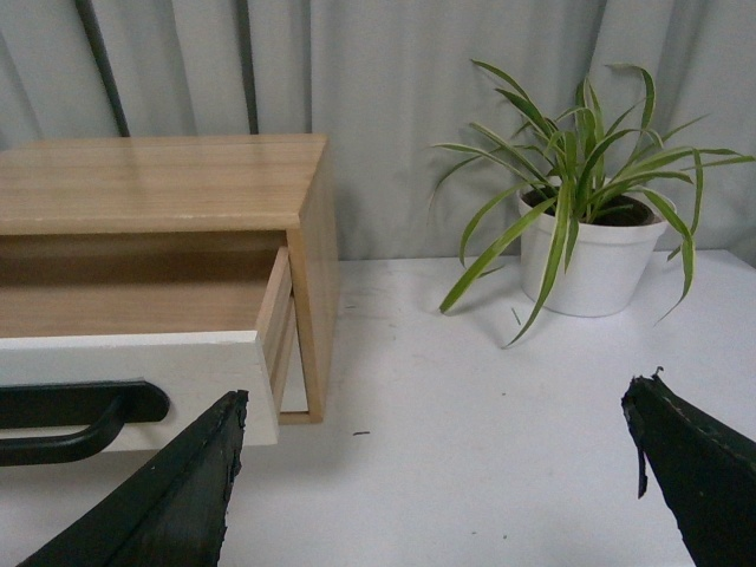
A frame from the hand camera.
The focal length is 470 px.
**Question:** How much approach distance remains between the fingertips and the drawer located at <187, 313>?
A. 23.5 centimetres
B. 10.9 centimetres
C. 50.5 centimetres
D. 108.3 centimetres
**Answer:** A.

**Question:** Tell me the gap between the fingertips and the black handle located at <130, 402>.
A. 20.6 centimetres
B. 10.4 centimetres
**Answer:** A.

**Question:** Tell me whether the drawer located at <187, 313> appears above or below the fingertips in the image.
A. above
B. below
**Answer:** A.

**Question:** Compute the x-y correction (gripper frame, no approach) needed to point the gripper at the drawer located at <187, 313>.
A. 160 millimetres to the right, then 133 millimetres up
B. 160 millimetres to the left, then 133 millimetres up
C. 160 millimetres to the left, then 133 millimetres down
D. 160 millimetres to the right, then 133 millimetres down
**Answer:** C.

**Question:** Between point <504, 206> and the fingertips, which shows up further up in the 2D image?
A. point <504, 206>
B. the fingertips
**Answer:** A.

